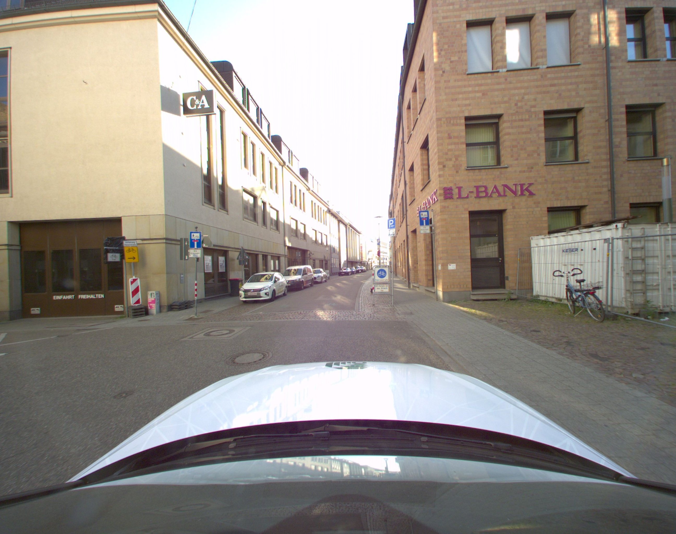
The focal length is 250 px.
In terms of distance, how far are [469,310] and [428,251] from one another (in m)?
5.07

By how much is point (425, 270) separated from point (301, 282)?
9.06 meters

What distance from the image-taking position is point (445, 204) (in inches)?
397

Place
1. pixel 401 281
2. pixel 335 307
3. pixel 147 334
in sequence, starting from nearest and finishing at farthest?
pixel 147 334, pixel 335 307, pixel 401 281

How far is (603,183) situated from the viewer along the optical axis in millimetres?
9751

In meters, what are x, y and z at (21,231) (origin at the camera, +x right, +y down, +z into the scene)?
(-13.98, -1.46, 11.00)

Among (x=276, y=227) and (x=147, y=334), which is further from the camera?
(x=276, y=227)

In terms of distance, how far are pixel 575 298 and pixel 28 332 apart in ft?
51.7

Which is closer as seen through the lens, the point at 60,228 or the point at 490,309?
the point at 490,309

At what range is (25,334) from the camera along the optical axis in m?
7.31

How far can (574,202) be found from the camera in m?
9.80

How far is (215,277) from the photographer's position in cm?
1403

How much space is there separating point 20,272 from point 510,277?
20.5 metres

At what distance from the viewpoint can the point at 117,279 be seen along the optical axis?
9.87 m

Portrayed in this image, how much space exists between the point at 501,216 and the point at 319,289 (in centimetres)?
1140

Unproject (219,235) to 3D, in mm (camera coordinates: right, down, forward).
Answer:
(-6960, -1688, 14281)

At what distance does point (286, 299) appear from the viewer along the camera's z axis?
13.1 metres

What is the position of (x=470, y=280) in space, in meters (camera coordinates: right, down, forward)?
(5.07, 0.60, 10.04)

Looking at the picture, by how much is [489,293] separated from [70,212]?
1749 centimetres

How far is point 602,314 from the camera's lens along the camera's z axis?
577 cm

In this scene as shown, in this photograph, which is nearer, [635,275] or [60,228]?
[635,275]

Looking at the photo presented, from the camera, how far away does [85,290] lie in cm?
1093

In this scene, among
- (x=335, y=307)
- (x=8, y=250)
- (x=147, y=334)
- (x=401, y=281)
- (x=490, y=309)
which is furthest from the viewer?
(x=401, y=281)
